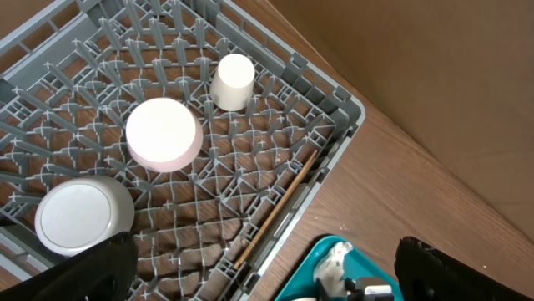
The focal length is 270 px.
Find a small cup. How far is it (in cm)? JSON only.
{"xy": [231, 81], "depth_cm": 41.7}
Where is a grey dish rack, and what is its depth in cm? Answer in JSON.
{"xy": [275, 99], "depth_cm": 53.4}
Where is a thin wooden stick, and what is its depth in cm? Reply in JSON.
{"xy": [277, 208], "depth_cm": 48.1}
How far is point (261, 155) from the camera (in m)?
0.508
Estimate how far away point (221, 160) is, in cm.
48.8
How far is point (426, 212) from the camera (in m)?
0.569
